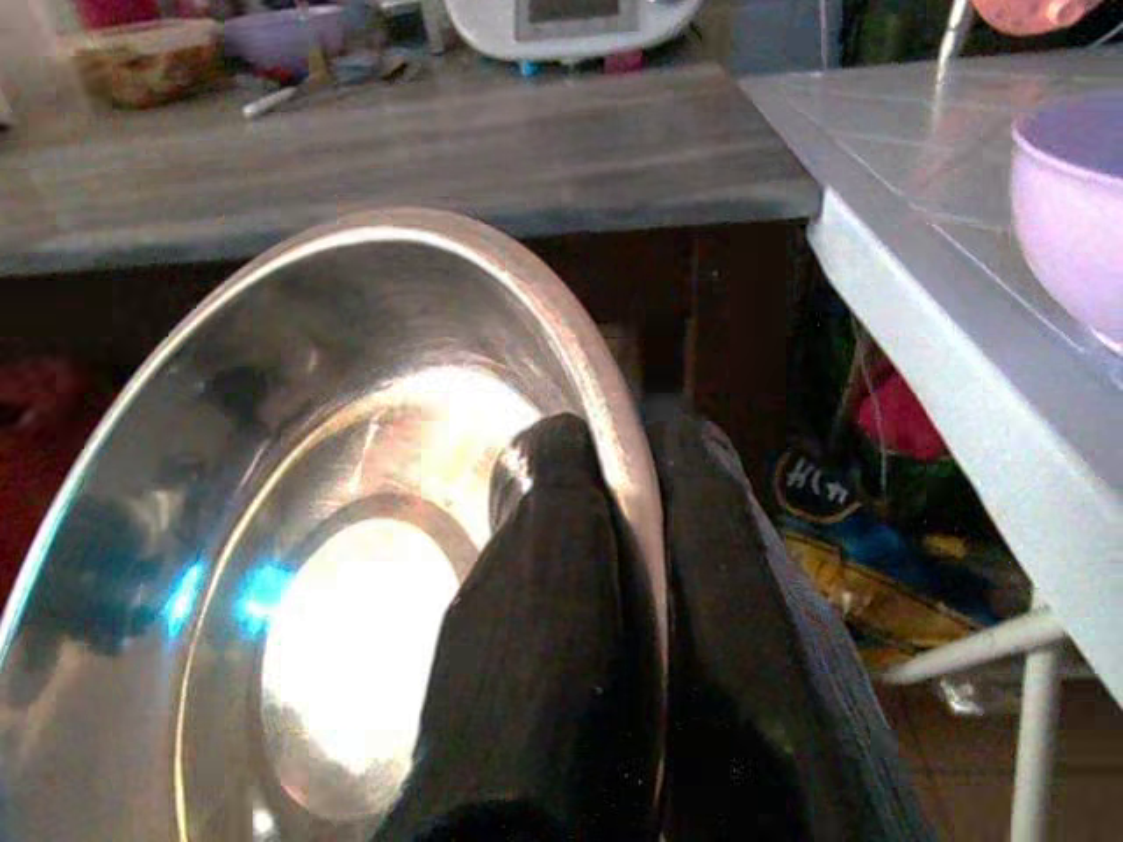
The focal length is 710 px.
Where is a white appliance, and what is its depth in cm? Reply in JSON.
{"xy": [513, 30], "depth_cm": 70.1}
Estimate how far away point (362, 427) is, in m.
0.162
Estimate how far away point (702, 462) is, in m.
0.080
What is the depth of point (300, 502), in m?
0.168
